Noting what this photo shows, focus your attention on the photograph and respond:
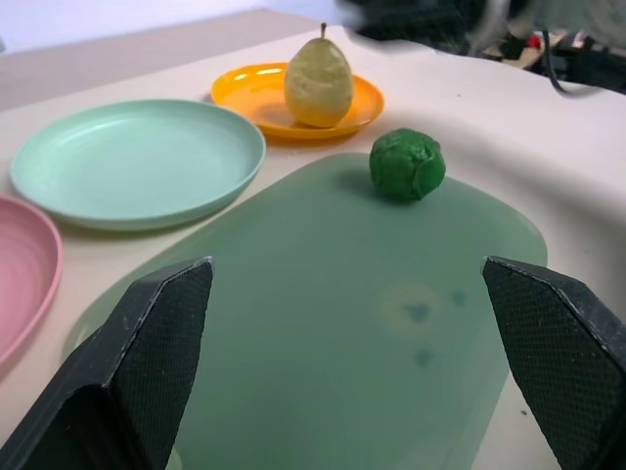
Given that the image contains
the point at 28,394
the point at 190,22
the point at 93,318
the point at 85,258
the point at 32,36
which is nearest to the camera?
the point at 28,394

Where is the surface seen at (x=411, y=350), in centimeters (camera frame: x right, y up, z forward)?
(5.4, -6.2, 21.2)

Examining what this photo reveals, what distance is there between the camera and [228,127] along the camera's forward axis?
37.7 centimetres

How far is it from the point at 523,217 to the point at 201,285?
299 millimetres

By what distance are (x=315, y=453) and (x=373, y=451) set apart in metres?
0.026

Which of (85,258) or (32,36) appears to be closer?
(85,258)

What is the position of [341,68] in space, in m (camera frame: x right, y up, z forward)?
(0.028, 0.163, 0.374)

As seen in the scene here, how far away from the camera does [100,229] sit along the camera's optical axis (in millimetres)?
273

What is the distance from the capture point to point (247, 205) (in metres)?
0.304

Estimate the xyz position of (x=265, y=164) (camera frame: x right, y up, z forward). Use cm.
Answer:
(-4.3, 6.5, 35.6)

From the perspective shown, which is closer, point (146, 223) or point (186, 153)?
point (146, 223)

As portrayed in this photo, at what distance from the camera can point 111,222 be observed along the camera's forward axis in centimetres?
25.2

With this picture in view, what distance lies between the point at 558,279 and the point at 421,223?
0.737ft

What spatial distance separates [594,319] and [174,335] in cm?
7.7

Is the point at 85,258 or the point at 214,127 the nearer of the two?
the point at 85,258

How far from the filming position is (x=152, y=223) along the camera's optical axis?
26.2 cm

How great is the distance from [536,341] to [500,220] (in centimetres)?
25.5

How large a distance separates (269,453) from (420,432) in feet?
0.227

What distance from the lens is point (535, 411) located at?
7.9cm

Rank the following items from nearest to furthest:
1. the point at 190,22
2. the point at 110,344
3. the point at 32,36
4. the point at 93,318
the point at 110,344, the point at 93,318, the point at 32,36, the point at 190,22

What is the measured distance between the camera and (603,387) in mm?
61

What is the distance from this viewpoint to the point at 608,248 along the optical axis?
11.56 inches

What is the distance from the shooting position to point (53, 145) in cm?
32.8
